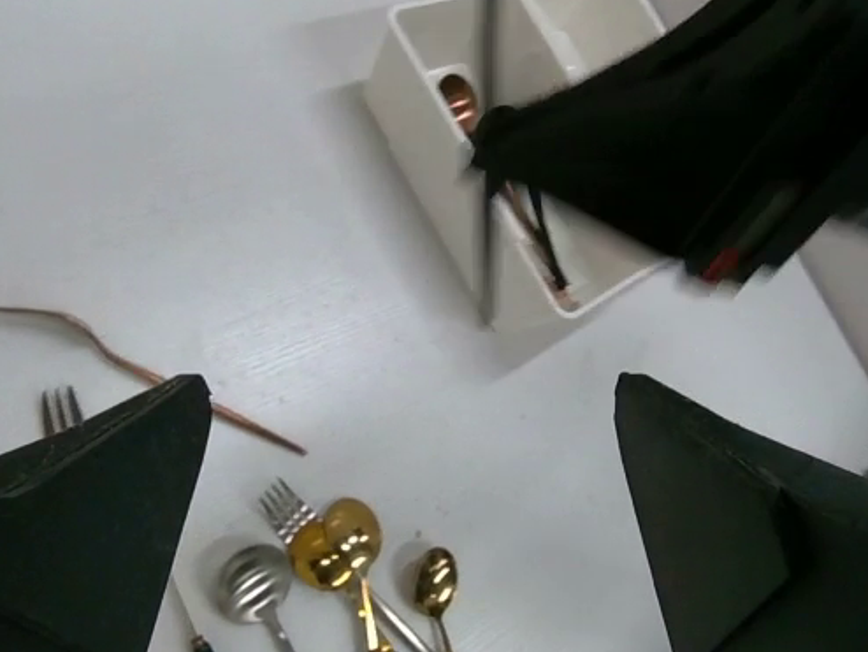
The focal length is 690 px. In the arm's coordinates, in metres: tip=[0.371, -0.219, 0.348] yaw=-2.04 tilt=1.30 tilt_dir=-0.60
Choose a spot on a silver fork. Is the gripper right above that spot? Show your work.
Silver fork: at (285, 510)
Spot straight below the gripper: (203, 520)
Gap right in the picture ≈ 0.051 m
Gap up in the picture ≈ 0.008 m
Picture right, in the arm's axes = (cos(yaw), sin(yaw)) = (cos(-2.04), sin(-2.04)) = (-0.452, -0.892)
Picture up, in the arm's axes = (-sin(yaw), cos(yaw)) = (0.892, -0.452)
Move = gap right * picture right + gap up * picture up = 0.051 * (-0.452, -0.892) + 0.008 * (0.892, -0.452) = (-0.016, -0.049) m
Target = tip + move = (0.371, -0.219) + (-0.016, -0.049) = (0.355, -0.268) m
Distance to move = sqrt((-0.016)^2 + (-0.049)^2) = 0.052 m
Lined up (within 0.02 m)? 0.052 >= 0.02, so no
